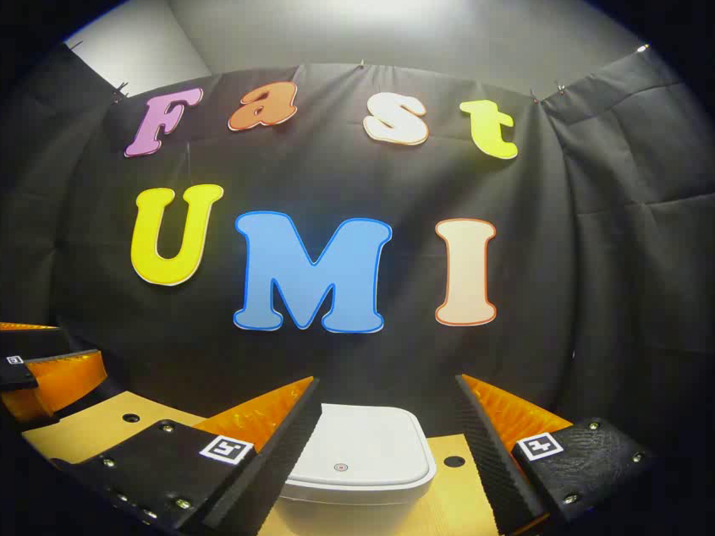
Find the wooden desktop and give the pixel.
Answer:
(458, 523)

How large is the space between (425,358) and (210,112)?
88.2 centimetres

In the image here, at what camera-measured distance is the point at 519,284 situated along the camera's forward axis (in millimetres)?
557

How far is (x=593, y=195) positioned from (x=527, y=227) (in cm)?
25.4

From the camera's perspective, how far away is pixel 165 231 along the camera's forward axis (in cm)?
50.8

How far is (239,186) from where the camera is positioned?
0.529 metres

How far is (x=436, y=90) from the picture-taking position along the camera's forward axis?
560mm

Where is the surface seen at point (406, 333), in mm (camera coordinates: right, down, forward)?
(100, 155, 543)

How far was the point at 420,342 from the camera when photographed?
54.4 centimetres

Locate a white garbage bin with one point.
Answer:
(356, 468)

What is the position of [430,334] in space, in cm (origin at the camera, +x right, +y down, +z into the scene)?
(15.2, 16.1, 54.7)

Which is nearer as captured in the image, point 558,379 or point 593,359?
point 593,359

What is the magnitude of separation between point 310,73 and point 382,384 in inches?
34.90

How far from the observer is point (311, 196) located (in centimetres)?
53.5

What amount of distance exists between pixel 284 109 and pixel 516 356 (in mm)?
892

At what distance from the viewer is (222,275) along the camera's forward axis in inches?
20.74

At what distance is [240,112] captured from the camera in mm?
527
